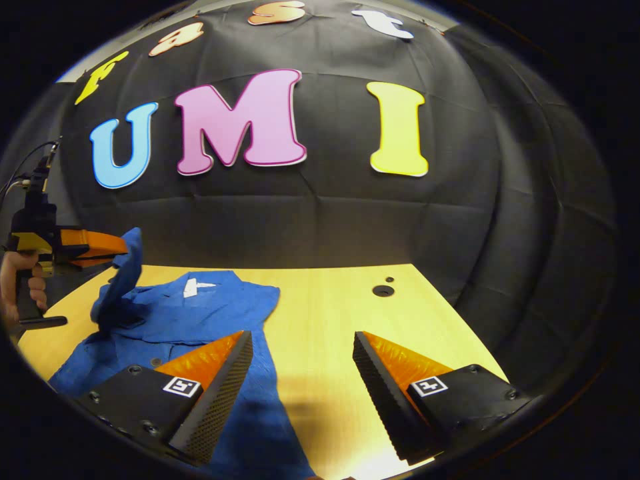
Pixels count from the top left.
Q: Work out how far the blue garment at (184, 313) is from the camera's viewpoint. Round it.
A: 0.35 meters
Q: Relative to the camera, is the wooden table at (337, 313) farther off than point (443, 128)? Yes or no?
A: no
Q: How far would I have to move to get from the blue garment at (184, 313) to the wooden table at (337, 313) in a straight line? Round it.
A: 0.32 meters
Q: How much more distant than point (201, 381) is point (225, 286)? Round it.
A: 0.40 meters
Q: Which one is farther, camera-wise: point (259, 272) or point (357, 105)?
A: point (259, 272)
Q: Could you estimate how far point (309, 365) is from the camera? Round it.
A: 0.26 meters
